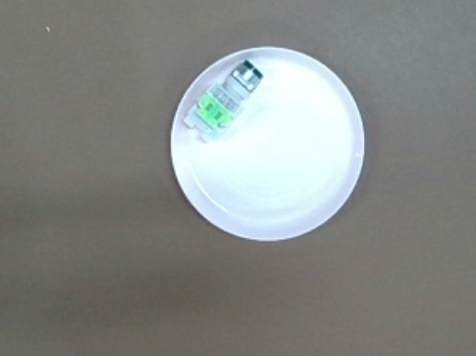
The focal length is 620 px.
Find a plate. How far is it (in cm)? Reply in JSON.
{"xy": [280, 170], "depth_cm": 60.4}
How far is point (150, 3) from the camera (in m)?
0.592
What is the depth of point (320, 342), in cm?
63.1
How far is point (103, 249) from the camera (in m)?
0.623
